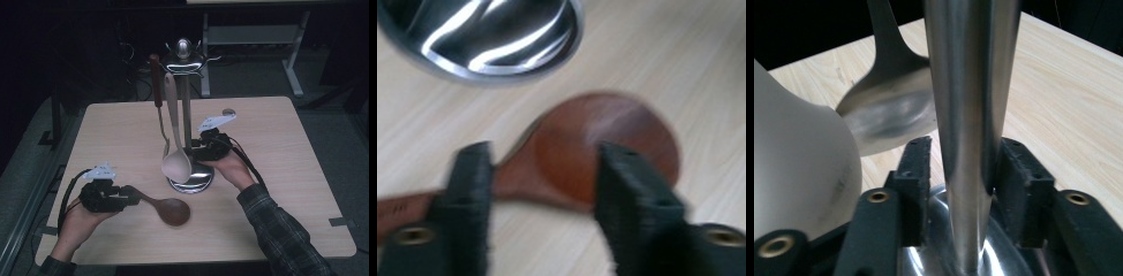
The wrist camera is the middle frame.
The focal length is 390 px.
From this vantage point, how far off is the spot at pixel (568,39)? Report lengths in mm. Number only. 274
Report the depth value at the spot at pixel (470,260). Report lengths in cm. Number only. 7.4
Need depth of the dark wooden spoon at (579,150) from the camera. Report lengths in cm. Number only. 21.8
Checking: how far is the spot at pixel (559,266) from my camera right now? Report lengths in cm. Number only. 19.1
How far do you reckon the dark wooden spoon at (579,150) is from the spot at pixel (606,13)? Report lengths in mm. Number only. 139
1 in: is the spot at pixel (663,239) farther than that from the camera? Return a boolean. true
